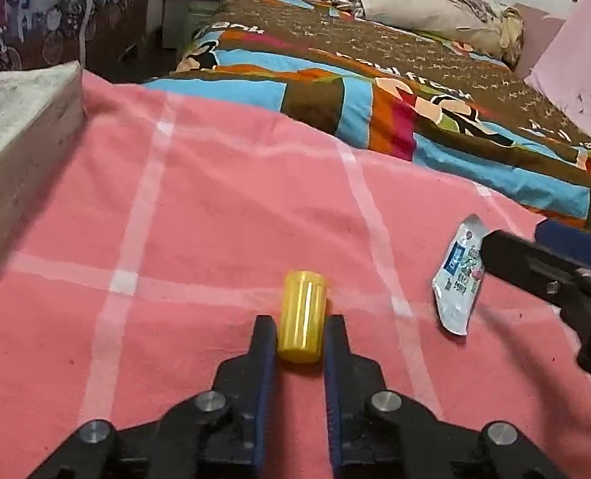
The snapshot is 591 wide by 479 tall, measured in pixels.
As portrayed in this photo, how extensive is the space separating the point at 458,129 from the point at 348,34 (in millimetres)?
793

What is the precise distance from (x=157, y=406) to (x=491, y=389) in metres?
0.117

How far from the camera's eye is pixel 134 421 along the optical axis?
0.301 feet

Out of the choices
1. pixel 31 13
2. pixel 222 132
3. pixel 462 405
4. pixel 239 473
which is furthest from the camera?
pixel 31 13

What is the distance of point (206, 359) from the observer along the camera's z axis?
0.111m

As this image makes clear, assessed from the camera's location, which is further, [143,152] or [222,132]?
[222,132]

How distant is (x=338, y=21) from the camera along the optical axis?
50.08 inches

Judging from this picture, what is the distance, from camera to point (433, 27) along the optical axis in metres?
1.541

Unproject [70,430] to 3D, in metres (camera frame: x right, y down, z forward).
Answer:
(-0.064, 0.054, 0.083)

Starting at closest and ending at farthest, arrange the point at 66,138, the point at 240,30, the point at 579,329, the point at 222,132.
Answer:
1. the point at 579,329
2. the point at 66,138
3. the point at 222,132
4. the point at 240,30

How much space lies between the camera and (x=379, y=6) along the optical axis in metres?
1.475

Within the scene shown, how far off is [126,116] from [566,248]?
0.246m

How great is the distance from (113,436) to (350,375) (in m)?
0.059

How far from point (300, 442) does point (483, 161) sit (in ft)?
1.757

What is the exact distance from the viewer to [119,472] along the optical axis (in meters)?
0.062

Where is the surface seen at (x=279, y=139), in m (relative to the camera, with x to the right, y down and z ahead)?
(-0.009, -0.057, 0.210)

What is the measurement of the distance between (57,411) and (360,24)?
156.9 centimetres

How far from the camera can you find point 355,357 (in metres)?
0.099

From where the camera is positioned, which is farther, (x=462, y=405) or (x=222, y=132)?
(x=222, y=132)

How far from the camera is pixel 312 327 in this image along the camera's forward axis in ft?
0.380

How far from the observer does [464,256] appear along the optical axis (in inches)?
6.54

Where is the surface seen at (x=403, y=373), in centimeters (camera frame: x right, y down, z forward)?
(3.7, 4.6, 12.1)

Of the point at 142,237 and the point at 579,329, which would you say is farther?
the point at 142,237
